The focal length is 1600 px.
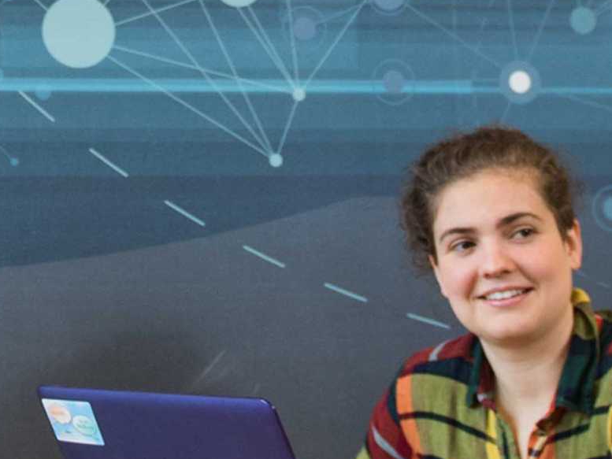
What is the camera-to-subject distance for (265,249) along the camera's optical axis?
2771 millimetres

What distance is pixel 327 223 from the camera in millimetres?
2819

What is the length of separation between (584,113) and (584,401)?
0.84 m

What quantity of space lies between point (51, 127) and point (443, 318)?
29.6 inches

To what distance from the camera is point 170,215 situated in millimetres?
2713

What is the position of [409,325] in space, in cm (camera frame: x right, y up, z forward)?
(16, -17, 286)

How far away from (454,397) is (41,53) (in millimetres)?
867

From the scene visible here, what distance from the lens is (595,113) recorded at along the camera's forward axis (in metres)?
3.01

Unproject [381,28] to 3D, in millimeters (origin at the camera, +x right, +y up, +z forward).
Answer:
(114, 339, 2878)

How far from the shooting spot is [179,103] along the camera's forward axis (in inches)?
107

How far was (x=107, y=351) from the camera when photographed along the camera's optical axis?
265cm

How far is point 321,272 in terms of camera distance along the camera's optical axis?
9.21 feet

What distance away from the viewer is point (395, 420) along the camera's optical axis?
8.06 feet

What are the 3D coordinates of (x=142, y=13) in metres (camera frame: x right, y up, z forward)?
(-0.27, 0.36, 2.72)

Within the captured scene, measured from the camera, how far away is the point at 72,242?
8.69 feet

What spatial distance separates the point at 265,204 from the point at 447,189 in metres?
0.45
